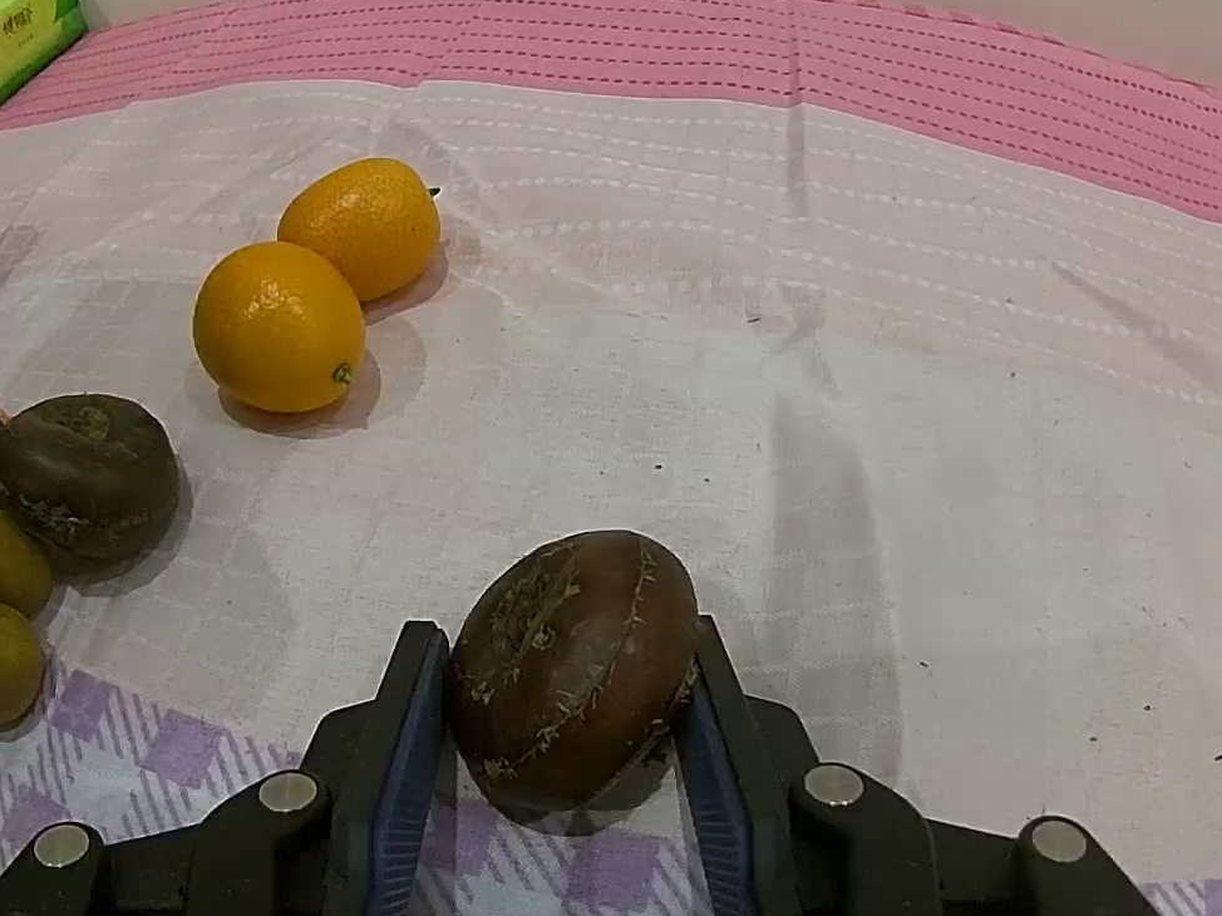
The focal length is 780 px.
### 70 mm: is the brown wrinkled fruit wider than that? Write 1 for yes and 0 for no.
0

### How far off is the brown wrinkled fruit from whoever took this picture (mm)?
Looks like 94 mm.

